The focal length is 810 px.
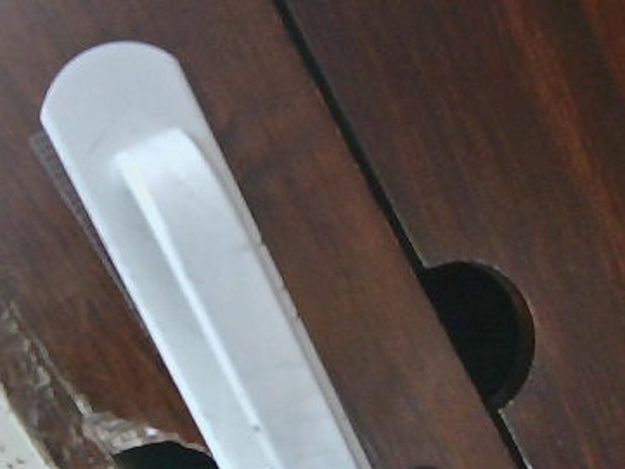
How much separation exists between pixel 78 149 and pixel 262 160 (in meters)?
0.04

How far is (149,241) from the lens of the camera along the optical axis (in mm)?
153

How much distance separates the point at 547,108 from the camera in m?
0.19

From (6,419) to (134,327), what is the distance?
0.113 feet

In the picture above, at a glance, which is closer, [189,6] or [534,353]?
[189,6]

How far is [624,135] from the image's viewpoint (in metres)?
0.20

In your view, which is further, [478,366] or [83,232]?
[478,366]

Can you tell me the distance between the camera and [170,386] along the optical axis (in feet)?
0.57

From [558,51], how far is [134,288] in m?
0.11

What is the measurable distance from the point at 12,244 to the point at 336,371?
0.246 ft

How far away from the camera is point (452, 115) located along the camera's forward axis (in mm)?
188

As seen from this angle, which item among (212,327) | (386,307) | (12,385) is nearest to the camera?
(212,327)

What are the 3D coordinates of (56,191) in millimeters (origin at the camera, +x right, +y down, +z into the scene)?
(-53, -9, 167)

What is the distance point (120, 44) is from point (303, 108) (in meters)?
0.04

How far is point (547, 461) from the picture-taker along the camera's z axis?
0.20m

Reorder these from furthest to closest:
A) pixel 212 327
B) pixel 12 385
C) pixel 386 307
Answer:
pixel 386 307, pixel 12 385, pixel 212 327

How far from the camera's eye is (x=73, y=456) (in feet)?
0.55

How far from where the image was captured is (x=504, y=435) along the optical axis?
194 millimetres

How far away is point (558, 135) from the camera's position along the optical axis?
0.638 ft

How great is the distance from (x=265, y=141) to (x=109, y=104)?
0.117 feet

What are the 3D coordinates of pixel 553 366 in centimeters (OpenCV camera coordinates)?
(5.8, 3.2, 19.6)

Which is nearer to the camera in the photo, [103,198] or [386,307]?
[103,198]

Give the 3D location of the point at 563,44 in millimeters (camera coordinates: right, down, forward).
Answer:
(58, -44, 194)
